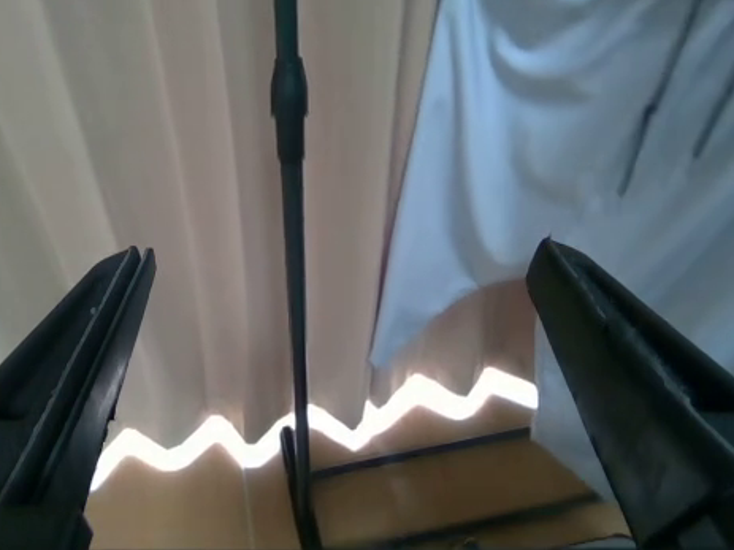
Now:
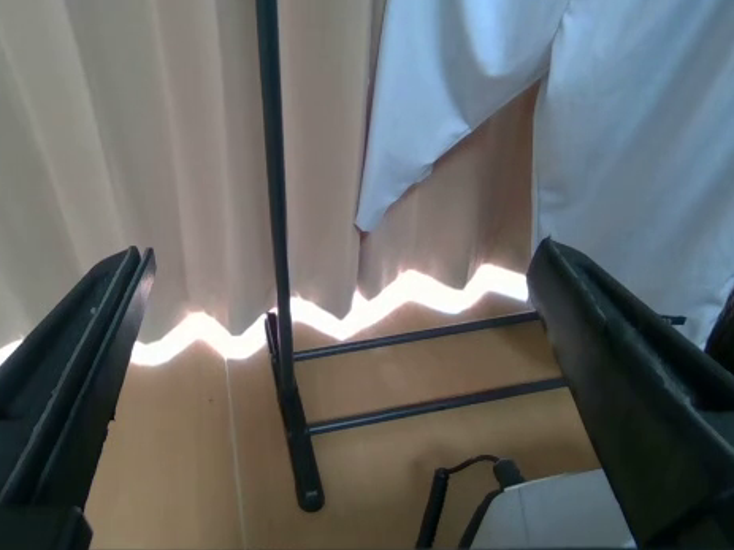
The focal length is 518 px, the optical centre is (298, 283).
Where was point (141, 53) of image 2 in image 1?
[172, 232]
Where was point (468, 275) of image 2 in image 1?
[473, 379]
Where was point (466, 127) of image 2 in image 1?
[474, 284]
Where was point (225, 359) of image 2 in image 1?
[243, 467]
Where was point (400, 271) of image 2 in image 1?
[408, 376]
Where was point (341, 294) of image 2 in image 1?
[354, 407]
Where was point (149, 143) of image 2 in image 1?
[177, 298]
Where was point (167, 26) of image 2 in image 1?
[197, 212]
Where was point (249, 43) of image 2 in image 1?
[273, 218]
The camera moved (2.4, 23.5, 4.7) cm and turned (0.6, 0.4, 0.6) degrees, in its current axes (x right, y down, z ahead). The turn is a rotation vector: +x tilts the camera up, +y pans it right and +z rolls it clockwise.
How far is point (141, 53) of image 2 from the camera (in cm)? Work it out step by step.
Same point in image 1: (172, 232)
Lens distortion: small
With the camera's turn undone = (172, 232) rotated by (-0.6, -0.4, -0.6) degrees = (168, 239)
Disparity in y = 239 − 53 = 186 px
Pixels from centre = 239 − 283 = -44 px
Depth = (focal length × move down − pixels from centre × move ahead) ÷ disparity = (518 × 23.5 − (-44) × 4.7) ÷ 186 = (12173 − (-206.8)) ÷ 186 = 12379.8 ÷ 186 = 66.6 cm
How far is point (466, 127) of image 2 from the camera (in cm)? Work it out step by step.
Same point in image 1: (474, 284)
Lens distortion: small
With the camera's turn undone = (474, 284) rotated by (-0.6, -0.4, -0.6) degrees = (470, 288)
Disparity in y = 288 − 127 = 161 px
Pixels from centre = 288 − 283 = 5 px
Depth = (focal length × move down − pixels from centre × move ahead) ÷ disparity = (518 × 23.5 − 5 × 4.7) ÷ 161 = (12173 − 23.5) ÷ 161 = 12149.5 ÷ 161 = 75.5 cm
